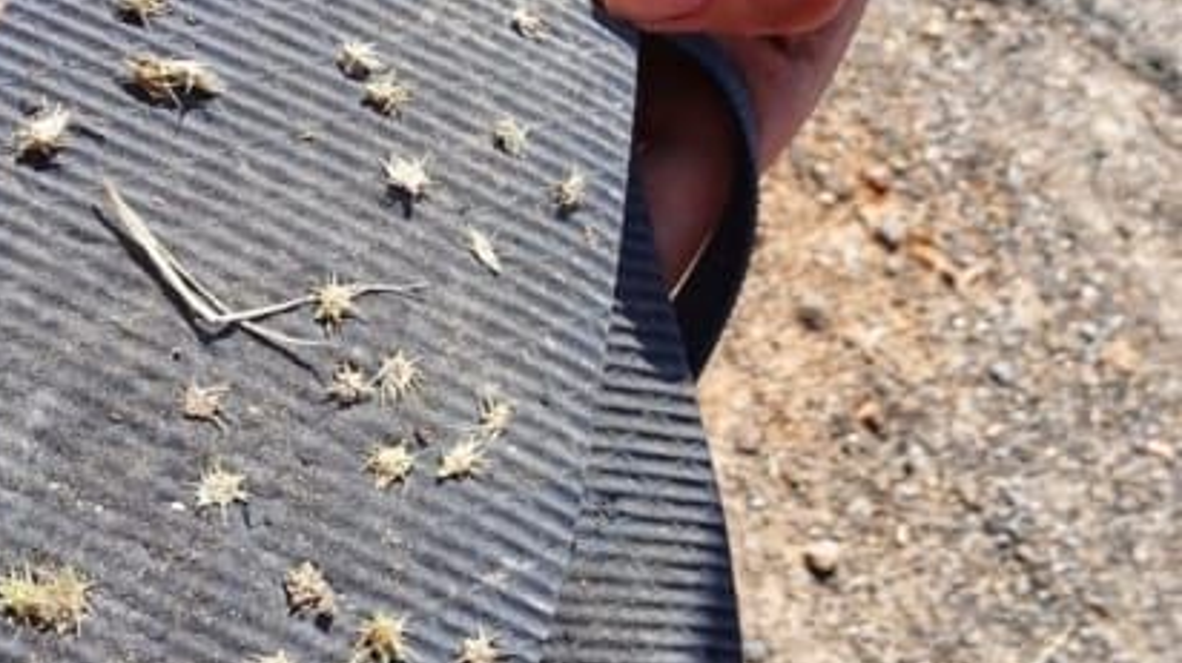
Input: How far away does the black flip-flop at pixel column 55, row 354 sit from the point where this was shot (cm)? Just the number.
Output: 49.8
